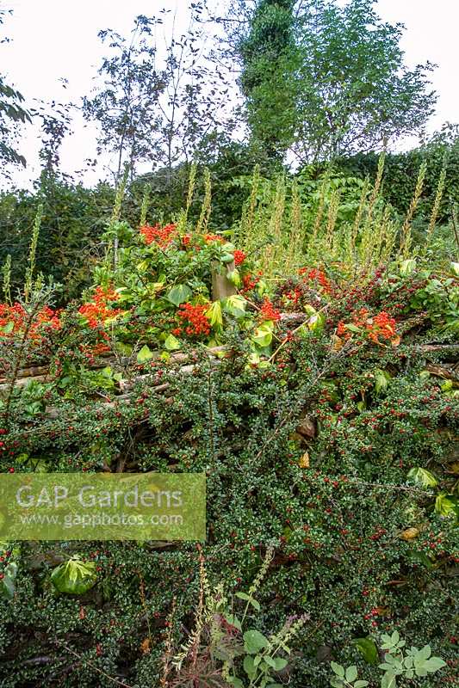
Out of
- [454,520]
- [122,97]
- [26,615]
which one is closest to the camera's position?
[26,615]

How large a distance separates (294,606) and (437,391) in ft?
2.55

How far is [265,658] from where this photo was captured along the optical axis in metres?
1.18

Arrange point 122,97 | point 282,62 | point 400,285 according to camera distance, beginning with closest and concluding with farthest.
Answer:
point 400,285
point 122,97
point 282,62

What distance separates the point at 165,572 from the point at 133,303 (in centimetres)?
93

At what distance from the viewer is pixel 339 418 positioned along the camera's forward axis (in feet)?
4.92

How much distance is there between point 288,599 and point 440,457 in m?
0.66

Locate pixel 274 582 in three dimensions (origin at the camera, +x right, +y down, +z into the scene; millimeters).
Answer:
(122, 653, 1354)

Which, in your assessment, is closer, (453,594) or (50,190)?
(453,594)

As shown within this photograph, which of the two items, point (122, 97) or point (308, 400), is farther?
point (122, 97)

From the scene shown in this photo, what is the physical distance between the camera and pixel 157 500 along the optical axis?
1.38 metres

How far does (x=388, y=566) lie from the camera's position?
1.48m

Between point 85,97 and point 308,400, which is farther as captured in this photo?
point 85,97

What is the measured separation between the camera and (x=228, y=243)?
5.88ft

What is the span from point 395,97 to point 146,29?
487 cm

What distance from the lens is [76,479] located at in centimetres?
133

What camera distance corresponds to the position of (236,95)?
7.36 m

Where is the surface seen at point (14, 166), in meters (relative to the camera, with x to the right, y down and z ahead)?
(-2.61, -2.15, 6.00)

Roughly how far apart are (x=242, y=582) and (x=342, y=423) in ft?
1.74

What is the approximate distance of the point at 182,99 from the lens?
267 inches

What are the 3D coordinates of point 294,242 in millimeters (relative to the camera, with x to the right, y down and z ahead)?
(408, -635, 3084)

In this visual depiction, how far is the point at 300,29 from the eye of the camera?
10492 millimetres

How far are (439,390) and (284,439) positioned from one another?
0.52 meters
